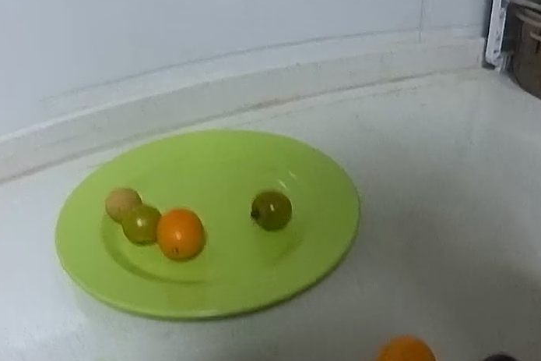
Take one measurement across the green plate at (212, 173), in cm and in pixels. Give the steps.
Real size ≈ 21.4 cm
Edge pixels: (56, 244), (359, 204)
Size in the image = sqrt((359 - 56)^2 + (244 - 204)^2) = 306 px
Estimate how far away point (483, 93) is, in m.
0.540
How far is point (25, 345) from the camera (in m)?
0.270
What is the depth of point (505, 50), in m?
0.572
